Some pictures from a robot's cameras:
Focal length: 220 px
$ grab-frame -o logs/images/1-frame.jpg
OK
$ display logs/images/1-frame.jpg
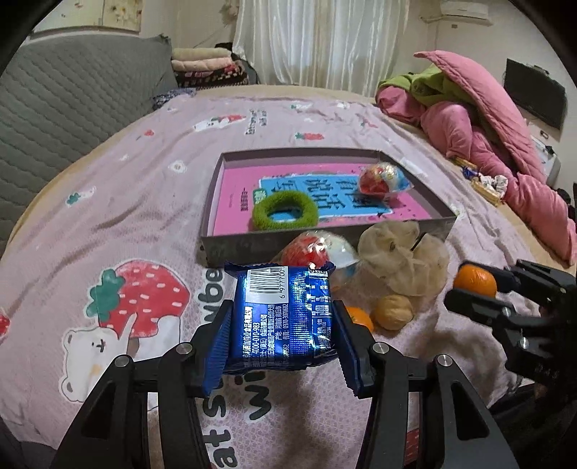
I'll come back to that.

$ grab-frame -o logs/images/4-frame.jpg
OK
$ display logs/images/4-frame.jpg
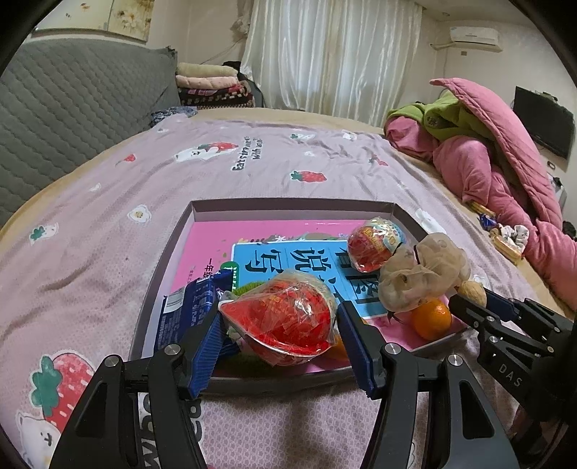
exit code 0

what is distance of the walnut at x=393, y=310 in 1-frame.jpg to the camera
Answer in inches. Around 6.3 inches.
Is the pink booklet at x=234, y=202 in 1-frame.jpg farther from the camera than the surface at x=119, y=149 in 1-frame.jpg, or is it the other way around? The surface at x=119, y=149 in 1-frame.jpg.
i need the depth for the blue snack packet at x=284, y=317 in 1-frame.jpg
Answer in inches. It's roughly 4.0 inches from the lens.
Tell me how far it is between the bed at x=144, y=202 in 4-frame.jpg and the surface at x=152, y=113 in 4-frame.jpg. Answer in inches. They're about 43.3 inches apart.
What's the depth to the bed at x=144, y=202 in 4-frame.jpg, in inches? It's about 11.5 inches away.
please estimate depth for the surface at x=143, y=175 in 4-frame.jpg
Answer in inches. Approximately 14.2 inches.
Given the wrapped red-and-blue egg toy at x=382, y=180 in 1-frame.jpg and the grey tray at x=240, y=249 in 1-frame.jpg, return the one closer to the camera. The grey tray is in front.
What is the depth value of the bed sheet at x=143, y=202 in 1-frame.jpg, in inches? The camera is 10.8 inches from the bed sheet at x=143, y=202 in 1-frame.jpg.
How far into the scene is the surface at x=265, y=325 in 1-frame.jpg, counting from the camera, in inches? Roughly 3.9 inches from the viewpoint.
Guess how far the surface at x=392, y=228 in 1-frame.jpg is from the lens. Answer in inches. Approximately 6.8 inches.
